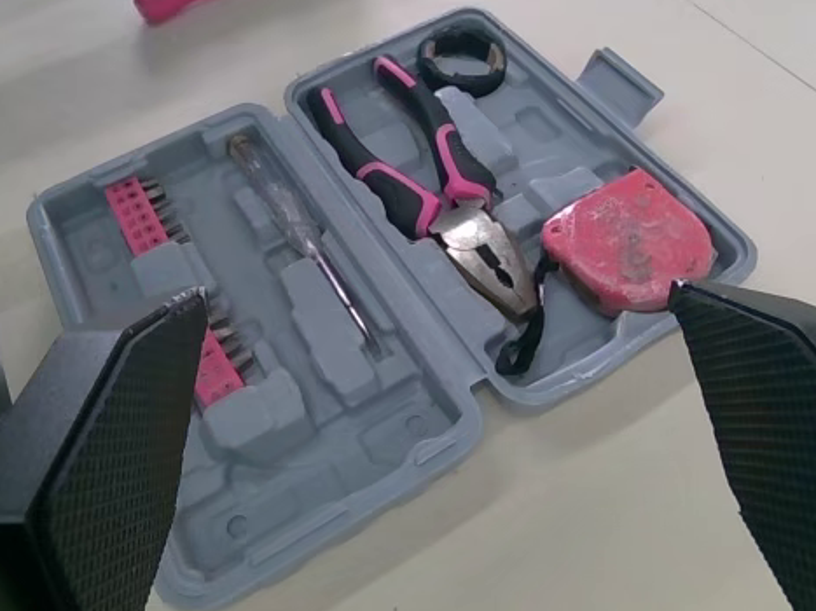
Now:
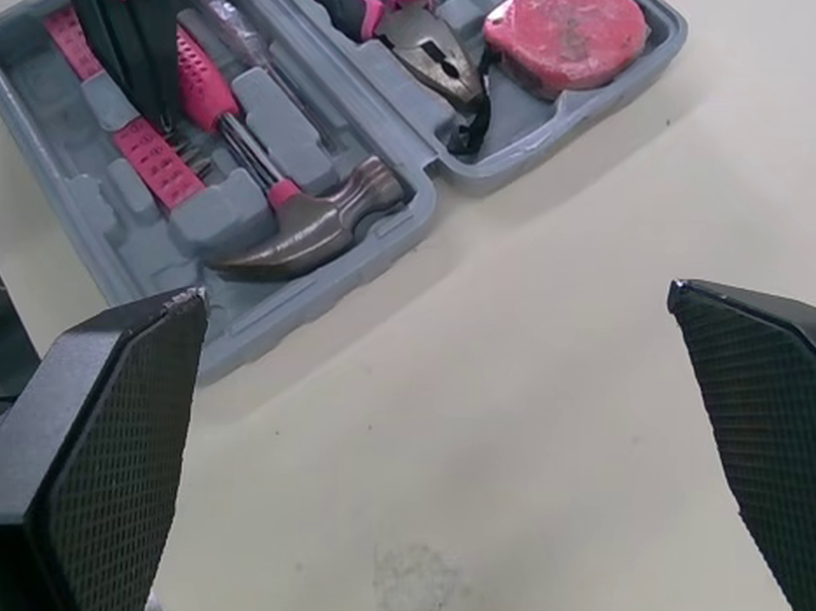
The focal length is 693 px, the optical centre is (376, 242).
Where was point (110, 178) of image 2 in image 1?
hidden
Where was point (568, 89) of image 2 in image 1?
[629, 310]
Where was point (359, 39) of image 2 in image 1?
[413, 236]
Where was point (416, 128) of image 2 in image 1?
[465, 341]
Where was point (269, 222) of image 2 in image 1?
[305, 432]
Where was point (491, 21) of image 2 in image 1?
[550, 229]
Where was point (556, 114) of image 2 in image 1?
[615, 337]
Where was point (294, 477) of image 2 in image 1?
out of view
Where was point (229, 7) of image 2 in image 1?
[285, 192]
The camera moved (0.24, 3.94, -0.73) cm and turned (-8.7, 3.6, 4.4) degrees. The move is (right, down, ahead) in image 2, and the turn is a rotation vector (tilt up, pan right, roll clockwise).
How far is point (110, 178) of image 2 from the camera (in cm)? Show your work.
In image 1: hidden, so can't triangulate
Depth by eye ≈ 27.3 cm
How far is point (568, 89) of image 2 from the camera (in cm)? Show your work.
In image 1: (629, 310)
Lens distortion: small
Corrected for the turn = (629, 310) rotated by (8.7, -3.6, -4.4) degrees = (581, 187)
Shift in y = 187 - 89 = 98 px
Pixels from centre = 187 - 242 = -55 px
Depth = (focal length × move down - pixels from centre × move ahead) / shift = (693 × 3.94 - (-55) × (-0.73)) / 98 = (2730.42 - 40.15) / 98 = 2690.27 / 98 = 27.5 cm
